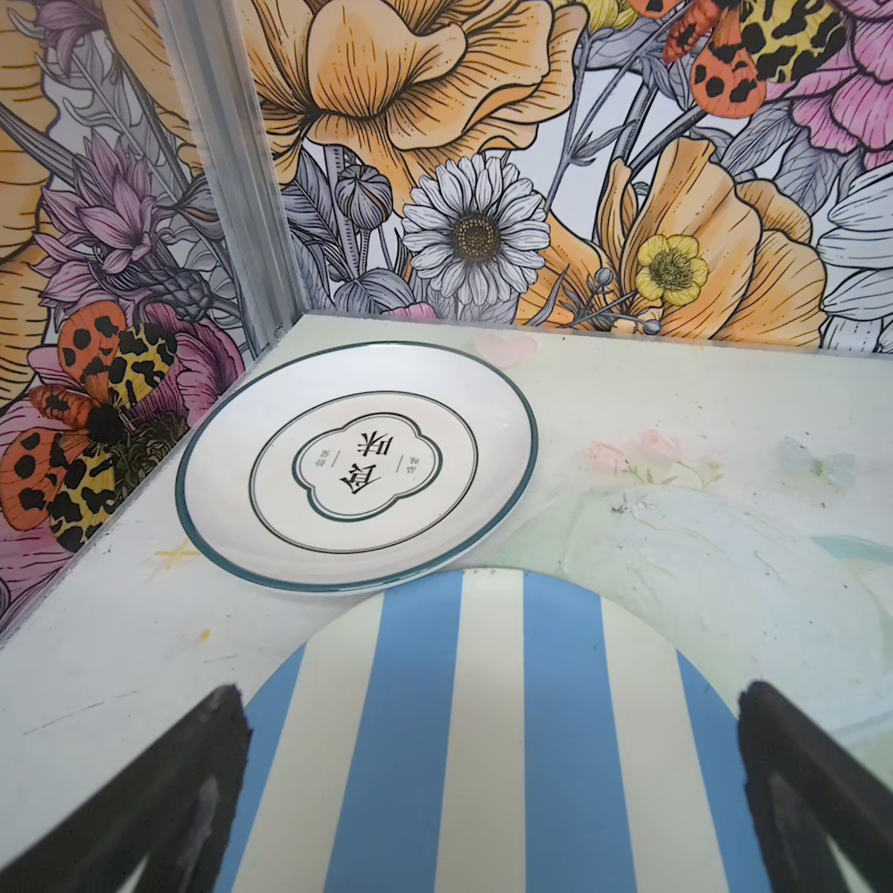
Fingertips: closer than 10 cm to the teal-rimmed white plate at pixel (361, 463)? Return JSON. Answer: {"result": false}
